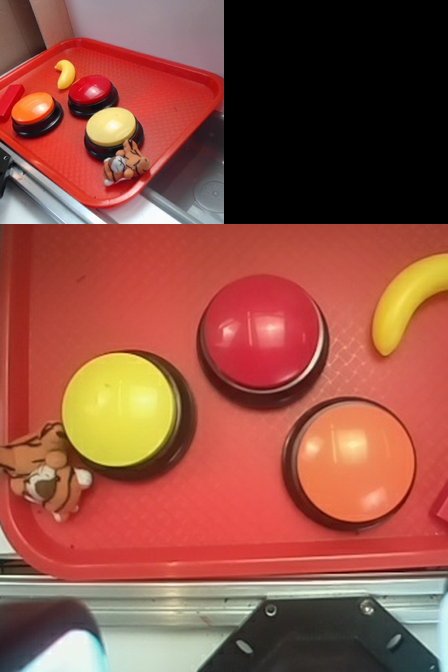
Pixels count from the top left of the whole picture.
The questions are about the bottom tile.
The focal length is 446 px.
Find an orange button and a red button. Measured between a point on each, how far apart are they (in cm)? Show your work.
Orange button: pixel (351, 458), depth ≈ 27.5 cm
Red button: pixel (264, 336), depth ≈ 27.8 cm
Gap across the image ≈ 9.4 cm
Depth gap = 27.8 - 27.5 = 0.3 cm
Straight-line distance = √(gap across the image² + depth gap²) = √(9.4² + 0.3²) = 9.4 cm
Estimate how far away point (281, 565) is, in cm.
29.1
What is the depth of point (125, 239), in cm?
31.2
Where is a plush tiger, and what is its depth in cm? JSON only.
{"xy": [43, 472], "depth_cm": 28.8}
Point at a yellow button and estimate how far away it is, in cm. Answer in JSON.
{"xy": [120, 410], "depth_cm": 27.6}
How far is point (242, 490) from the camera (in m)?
0.300
